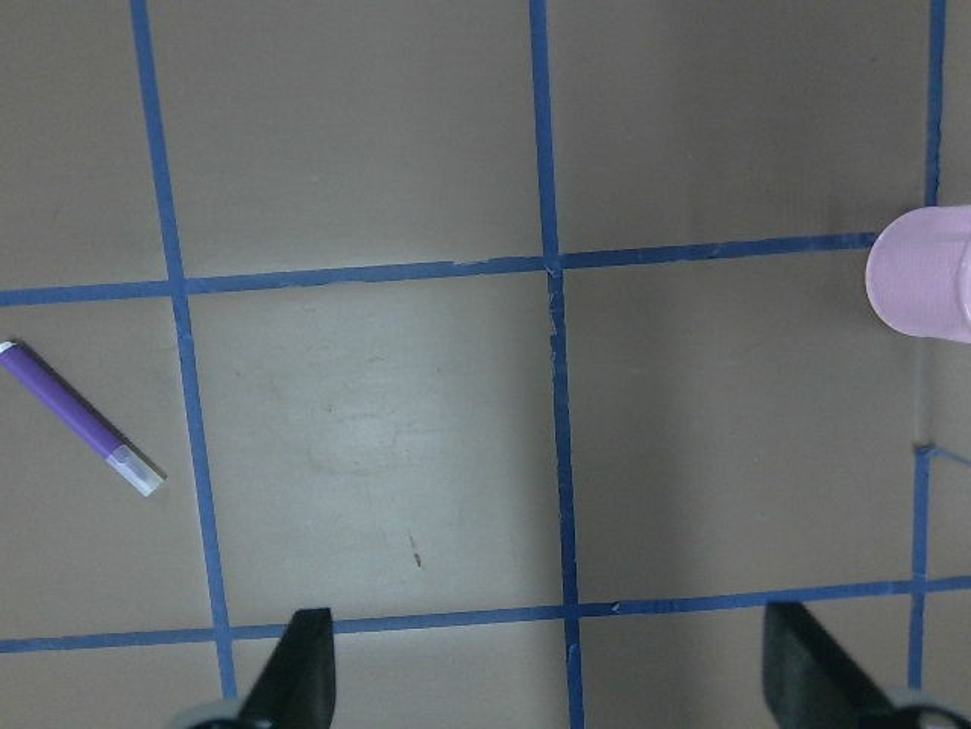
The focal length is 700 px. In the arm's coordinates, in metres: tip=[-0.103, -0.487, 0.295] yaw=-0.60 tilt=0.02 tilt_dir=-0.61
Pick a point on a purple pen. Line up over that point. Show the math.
Purple pen: at (18, 360)
Spot straight below the gripper: (504, 402)
Gap right in the image ≈ -0.309 m
Gap up in the image ≈ 0.034 m
Image right, in the arm's axes = (cos(yaw), sin(yaw)) = (cos(-0.60), sin(-0.60)) = (0.825, -0.565)
Image up, in the arm's axes = (-sin(yaw), cos(yaw)) = (0.565, 0.825)
Move = gap right × image right + gap up × image up = -0.309 × (0.825, -0.565) + 0.034 × (0.565, 0.825) = (-0.236, 0.203) m
New position = tip + move = (-0.103, -0.487) + (-0.236, 0.203) = (-0.339, -0.284) m
Distance to move = √((-0.236)² + 0.203²) = 0.311 m
Lined up to begin with (within 0.02 m)? 0.311 ≥ 0.02, so no
